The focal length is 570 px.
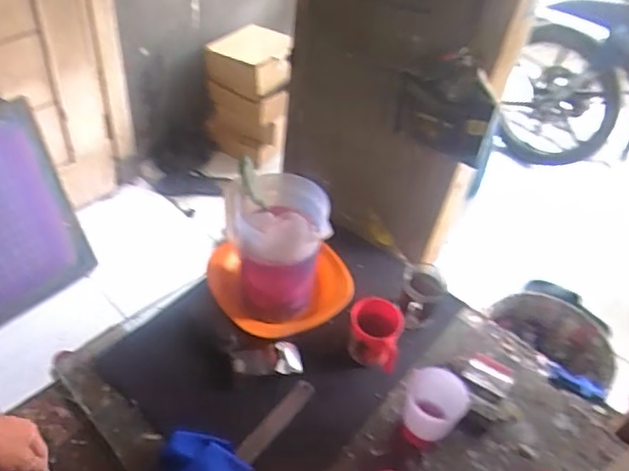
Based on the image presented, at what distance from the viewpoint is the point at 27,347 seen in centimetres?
163.3

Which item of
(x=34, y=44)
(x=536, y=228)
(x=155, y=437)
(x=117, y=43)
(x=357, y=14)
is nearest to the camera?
(x=155, y=437)

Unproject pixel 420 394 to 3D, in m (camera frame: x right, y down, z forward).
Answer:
(0.143, 0.214, 0.787)

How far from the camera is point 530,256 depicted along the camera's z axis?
7.543ft

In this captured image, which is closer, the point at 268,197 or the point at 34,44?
the point at 268,197

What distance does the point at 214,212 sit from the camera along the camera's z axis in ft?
6.91

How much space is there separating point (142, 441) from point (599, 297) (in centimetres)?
191.9

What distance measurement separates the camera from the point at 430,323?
95.0 centimetres

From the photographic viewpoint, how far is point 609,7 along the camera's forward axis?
1788mm

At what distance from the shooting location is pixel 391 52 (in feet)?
2.99

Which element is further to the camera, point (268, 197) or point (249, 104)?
point (249, 104)

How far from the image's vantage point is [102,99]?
1972 mm

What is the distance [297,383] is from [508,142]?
179.7 centimetres

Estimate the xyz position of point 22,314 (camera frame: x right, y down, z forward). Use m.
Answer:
(-0.876, 0.239, 1.667)

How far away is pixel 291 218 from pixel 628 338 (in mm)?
1809

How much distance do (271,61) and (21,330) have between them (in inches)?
46.90

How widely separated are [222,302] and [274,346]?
126mm

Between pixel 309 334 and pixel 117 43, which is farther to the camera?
pixel 117 43

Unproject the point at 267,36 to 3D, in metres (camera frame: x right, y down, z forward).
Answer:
(-0.172, -0.728, 2.094)

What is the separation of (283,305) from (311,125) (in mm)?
370

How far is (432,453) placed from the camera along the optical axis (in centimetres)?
82.5

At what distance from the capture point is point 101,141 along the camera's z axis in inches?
77.28

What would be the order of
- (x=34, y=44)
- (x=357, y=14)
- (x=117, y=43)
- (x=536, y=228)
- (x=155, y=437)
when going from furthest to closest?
(x=536, y=228) > (x=117, y=43) > (x=34, y=44) > (x=357, y=14) > (x=155, y=437)
